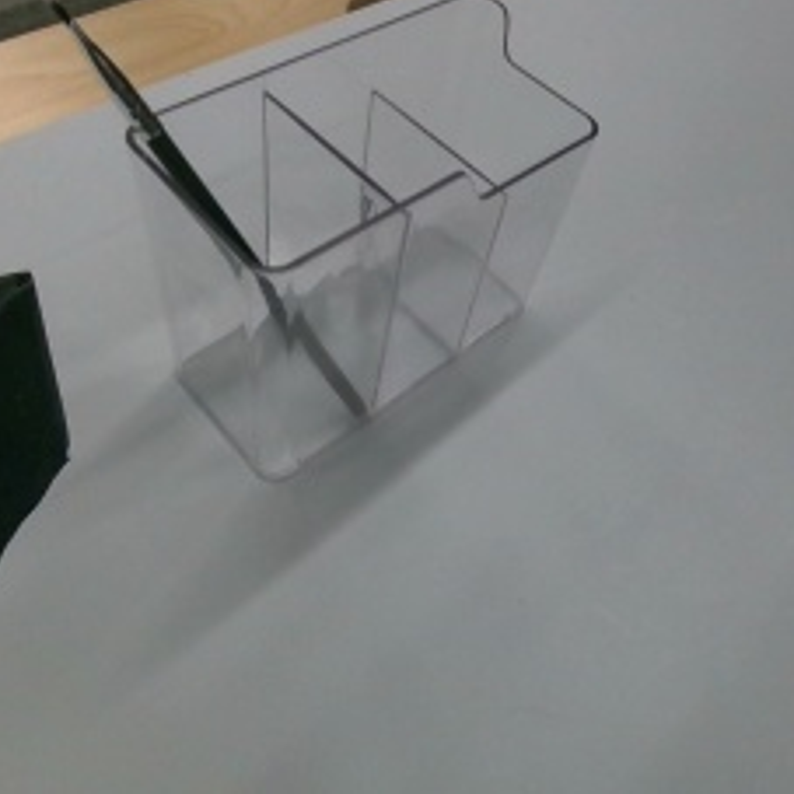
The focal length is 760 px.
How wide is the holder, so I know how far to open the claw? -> 0.140 meters
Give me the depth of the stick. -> 0.187 meters
